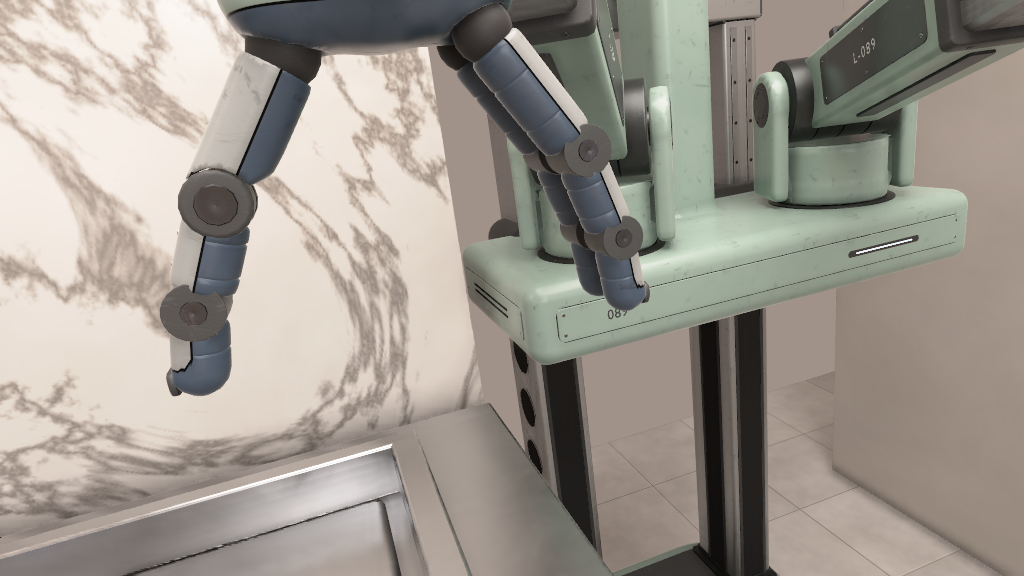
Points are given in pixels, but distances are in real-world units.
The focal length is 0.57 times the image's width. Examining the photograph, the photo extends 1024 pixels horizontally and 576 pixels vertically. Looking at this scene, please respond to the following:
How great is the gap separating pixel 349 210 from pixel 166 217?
0.171 m

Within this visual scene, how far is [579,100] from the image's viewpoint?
48.0 cm

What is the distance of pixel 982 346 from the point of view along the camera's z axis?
4.440 feet

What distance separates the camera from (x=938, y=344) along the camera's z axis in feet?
4.766

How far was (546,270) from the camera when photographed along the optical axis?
0.634m

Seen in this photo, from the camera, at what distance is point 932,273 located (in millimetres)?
1429

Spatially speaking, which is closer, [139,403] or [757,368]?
[139,403]

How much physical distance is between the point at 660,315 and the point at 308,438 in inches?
16.22

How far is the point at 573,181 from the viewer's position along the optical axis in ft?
0.674

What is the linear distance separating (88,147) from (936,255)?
94.1 centimetres

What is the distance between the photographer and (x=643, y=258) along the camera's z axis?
0.631 meters

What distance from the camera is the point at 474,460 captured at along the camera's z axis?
585 mm

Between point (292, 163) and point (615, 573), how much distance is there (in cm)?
105.7

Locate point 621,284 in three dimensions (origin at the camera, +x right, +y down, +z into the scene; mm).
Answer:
(40, -1, 218)

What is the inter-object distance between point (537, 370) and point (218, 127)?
0.764 m

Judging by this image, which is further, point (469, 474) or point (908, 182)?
point (908, 182)

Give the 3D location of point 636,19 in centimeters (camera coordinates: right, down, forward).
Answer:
(15.9, -34.2, 76.5)

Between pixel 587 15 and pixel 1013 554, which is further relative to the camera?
pixel 1013 554

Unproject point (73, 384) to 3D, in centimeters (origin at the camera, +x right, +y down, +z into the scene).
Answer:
(-42.8, 9.4, 58.5)

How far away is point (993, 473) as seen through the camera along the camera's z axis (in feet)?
4.565

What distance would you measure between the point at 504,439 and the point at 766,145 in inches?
19.63

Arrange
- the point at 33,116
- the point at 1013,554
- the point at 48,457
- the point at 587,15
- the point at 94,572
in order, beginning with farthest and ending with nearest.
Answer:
the point at 1013,554 > the point at 48,457 > the point at 33,116 > the point at 94,572 > the point at 587,15

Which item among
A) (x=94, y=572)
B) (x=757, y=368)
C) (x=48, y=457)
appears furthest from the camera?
(x=757, y=368)
